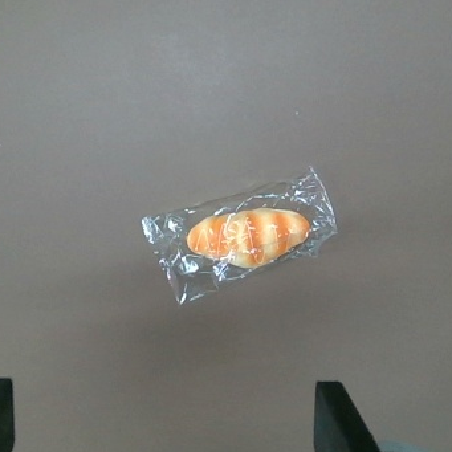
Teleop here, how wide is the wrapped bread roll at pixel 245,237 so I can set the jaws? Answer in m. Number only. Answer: 0.060
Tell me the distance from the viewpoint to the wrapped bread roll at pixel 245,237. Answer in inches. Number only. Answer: 21.2
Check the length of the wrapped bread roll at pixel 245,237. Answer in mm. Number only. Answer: 132
